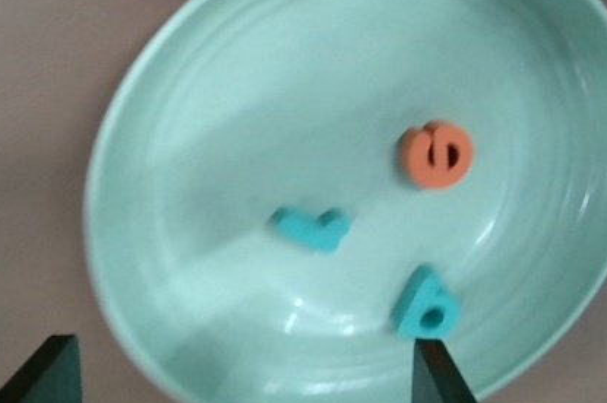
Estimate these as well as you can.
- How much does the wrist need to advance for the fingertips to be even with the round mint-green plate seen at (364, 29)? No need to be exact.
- Around 0.04 metres
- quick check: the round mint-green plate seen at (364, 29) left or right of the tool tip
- Right
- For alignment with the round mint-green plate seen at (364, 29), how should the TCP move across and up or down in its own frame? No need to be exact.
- 0.04 metres to the right, 0.09 metres up
